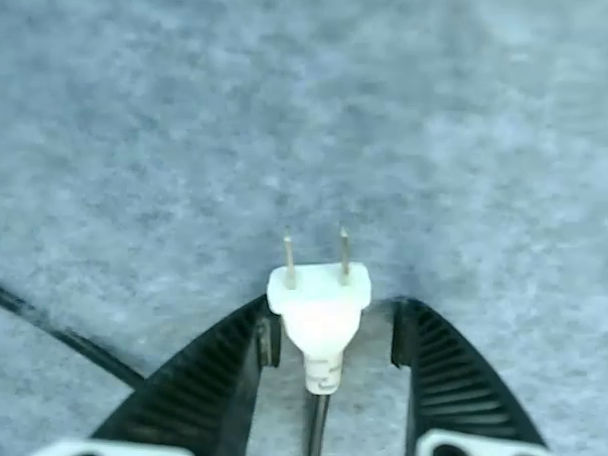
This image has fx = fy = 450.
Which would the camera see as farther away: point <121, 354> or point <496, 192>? point <121, 354>
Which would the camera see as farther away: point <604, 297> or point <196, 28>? point <604, 297>
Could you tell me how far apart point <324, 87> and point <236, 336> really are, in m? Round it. 0.06 m
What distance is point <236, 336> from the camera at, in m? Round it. 0.10 m
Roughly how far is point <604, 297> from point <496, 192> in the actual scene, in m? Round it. 0.04 m
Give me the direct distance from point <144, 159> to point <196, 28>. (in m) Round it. 0.03 m
